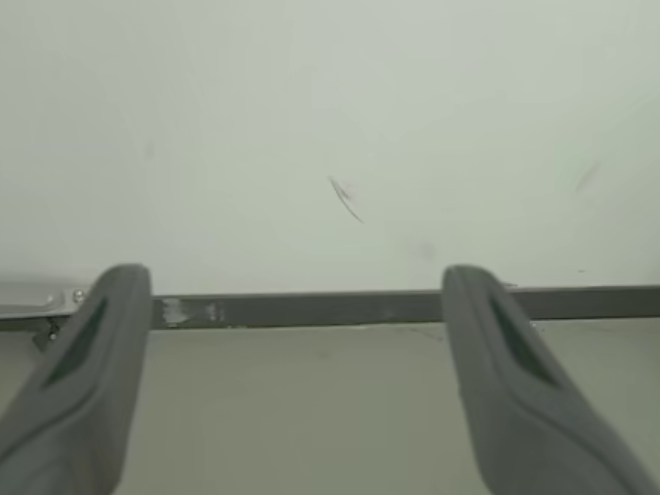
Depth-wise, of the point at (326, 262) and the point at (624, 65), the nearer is the point at (624, 65).
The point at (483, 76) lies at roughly 76.5 centimetres from the camera.
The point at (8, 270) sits 87.7 centimetres from the camera.
